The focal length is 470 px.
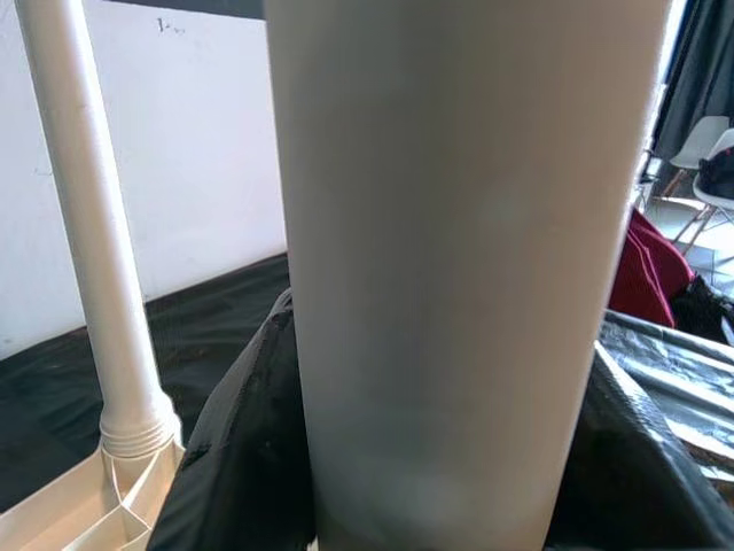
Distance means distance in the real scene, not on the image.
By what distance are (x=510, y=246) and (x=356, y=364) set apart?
0.071ft

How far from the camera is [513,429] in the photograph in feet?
0.17

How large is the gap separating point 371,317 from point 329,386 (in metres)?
0.01

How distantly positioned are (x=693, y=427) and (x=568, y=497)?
56.9 cm

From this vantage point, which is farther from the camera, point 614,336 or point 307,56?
point 614,336

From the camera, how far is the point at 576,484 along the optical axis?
62 mm

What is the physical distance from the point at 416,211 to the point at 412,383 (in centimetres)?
1.9

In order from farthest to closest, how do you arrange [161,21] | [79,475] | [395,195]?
1. [161,21]
2. [79,475]
3. [395,195]

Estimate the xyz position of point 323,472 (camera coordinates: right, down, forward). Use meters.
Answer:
(-0.006, 0.026, 0.061)

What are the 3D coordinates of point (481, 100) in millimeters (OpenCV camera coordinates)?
(10, -16, 44)

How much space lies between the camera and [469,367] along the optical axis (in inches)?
2.06

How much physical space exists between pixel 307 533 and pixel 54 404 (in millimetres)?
491

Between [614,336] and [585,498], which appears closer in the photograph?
[585,498]

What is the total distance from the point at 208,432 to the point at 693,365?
728 millimetres

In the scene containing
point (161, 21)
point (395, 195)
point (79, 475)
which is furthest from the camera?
point (161, 21)

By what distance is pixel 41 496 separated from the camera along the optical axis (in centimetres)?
33.3

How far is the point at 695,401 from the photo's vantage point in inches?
21.75

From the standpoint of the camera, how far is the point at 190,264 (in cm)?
67.9

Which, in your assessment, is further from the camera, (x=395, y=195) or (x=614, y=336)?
(x=614, y=336)

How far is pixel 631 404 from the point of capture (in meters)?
0.06

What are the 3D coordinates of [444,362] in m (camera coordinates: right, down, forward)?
(0.008, 0.010, 0.052)

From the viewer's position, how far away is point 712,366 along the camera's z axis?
2.037ft

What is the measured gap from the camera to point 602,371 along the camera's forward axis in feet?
0.22
